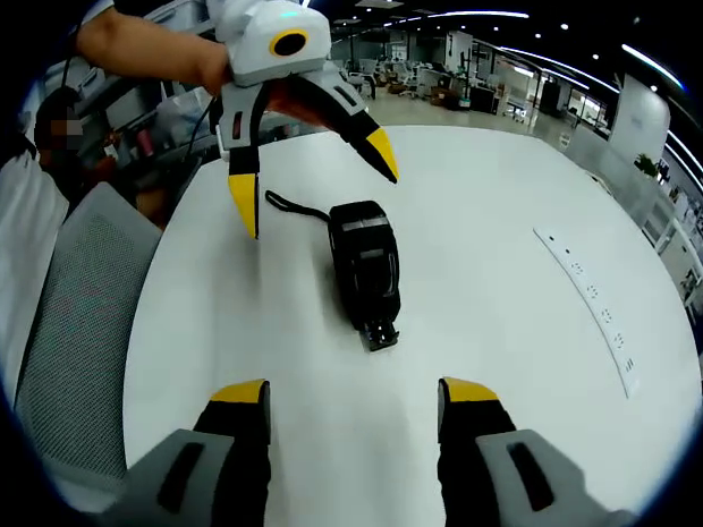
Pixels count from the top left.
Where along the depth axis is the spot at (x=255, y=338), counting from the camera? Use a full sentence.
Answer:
Measured from the camera, the spot at (x=255, y=338) is 7.9 inches away.
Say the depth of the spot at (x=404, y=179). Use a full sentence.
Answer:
The range from the camera to the spot at (x=404, y=179) is 14.4 inches.
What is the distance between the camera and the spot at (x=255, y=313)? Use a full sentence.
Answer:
Measured from the camera, the spot at (x=255, y=313) is 8.6 inches away.
